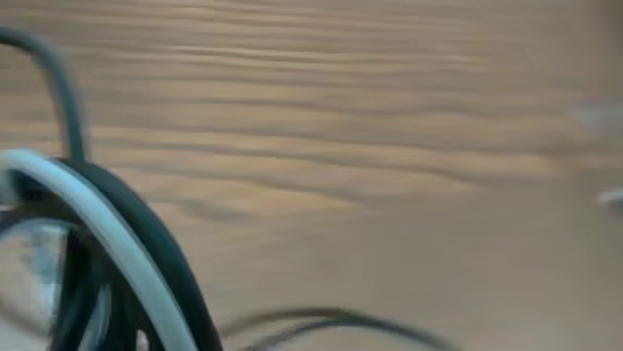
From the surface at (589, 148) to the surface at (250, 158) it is 0.281 meters.
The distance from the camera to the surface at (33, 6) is 0.280 meters.
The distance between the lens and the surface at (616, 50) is 0.522 meters.
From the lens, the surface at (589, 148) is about 0.489 meters away.
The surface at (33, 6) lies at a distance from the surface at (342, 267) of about 0.214 meters.
